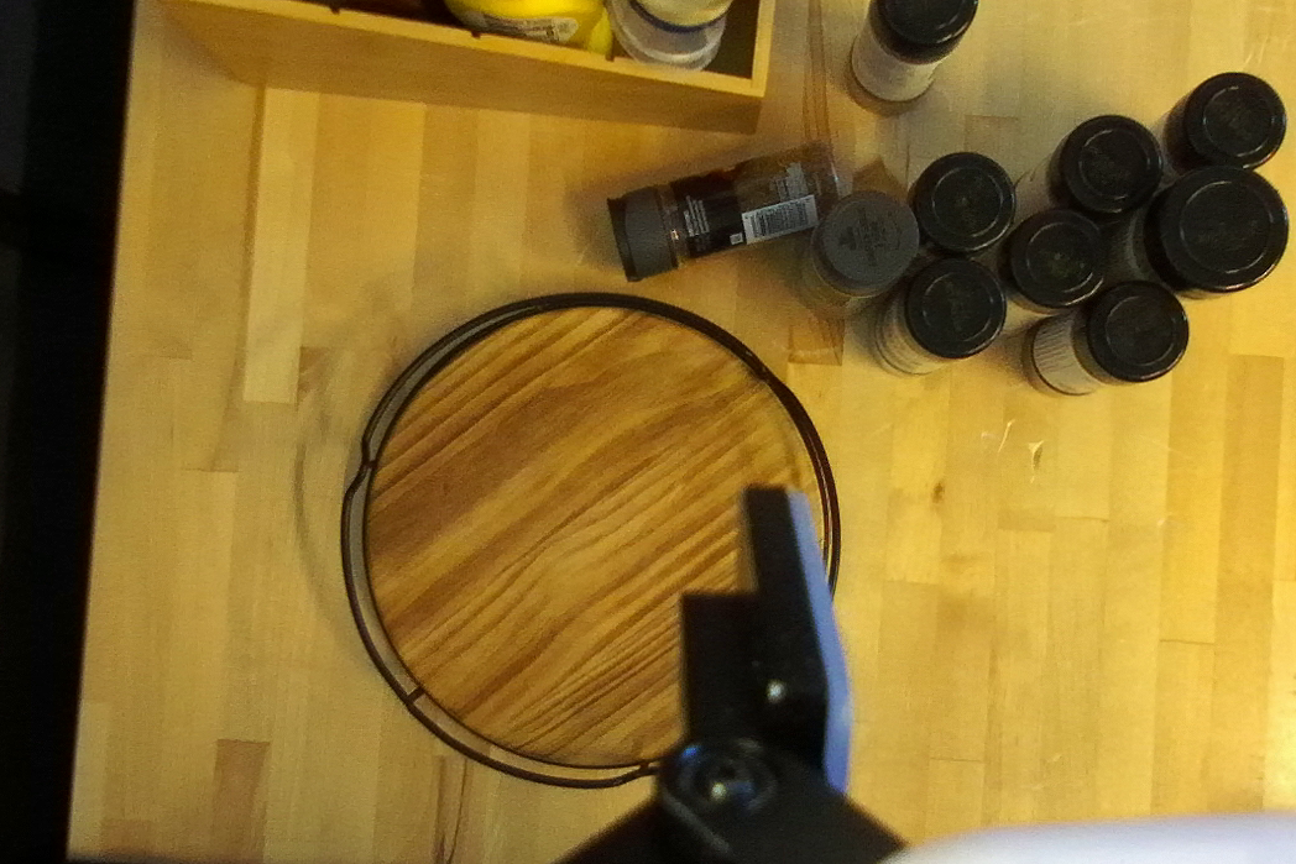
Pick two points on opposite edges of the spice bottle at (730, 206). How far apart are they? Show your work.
Real size: about 11.4 cm
Edges: (616, 241), (837, 175)
Apparent size = sqrt((837 - 616)^2 + (241 - 175)^2) = 231 px
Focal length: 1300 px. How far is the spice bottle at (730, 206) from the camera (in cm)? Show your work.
Distance = focal length * real size / apparent size = 1300 * 11.4 / 231 = 64.2 cm
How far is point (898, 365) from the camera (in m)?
0.649
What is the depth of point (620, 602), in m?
0.645
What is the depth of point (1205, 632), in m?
0.663
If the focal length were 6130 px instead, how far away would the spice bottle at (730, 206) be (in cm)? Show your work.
Distance = focal length * real size / apparent size = 6130 * 11.4 / 231 = 302.5 cm
